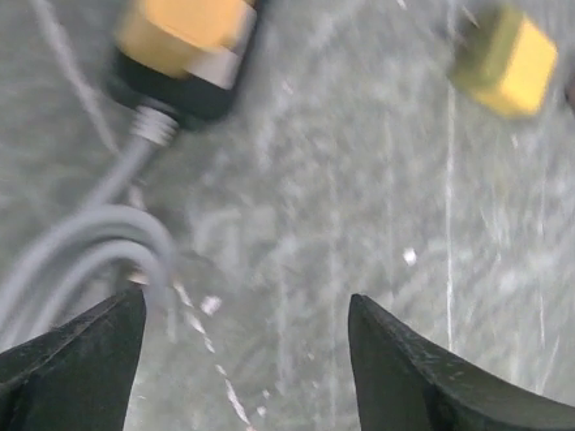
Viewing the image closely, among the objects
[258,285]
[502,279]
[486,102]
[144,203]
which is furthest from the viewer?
[502,279]

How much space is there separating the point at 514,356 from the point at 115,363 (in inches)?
10.72

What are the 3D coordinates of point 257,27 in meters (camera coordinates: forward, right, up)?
(0.231, -0.014, 0.083)

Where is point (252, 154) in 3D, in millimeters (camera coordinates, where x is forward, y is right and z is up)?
(233, -16, 28)

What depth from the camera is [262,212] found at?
0.776 feet

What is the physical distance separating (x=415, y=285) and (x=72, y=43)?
20.2 cm

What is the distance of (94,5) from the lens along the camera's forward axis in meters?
0.201

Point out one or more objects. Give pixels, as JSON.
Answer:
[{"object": "grey cord", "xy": [86, 253]}]

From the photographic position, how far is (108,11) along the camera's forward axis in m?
0.203

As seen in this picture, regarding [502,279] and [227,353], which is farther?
[502,279]

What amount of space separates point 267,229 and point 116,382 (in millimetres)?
127

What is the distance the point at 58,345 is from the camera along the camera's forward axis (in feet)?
0.319

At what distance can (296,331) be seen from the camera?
9.75 inches

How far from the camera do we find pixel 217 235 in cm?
22.7

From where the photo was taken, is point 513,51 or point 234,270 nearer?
point 234,270

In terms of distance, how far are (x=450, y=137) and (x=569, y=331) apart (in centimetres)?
16.2

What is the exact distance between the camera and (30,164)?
193 millimetres

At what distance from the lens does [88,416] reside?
10.0cm
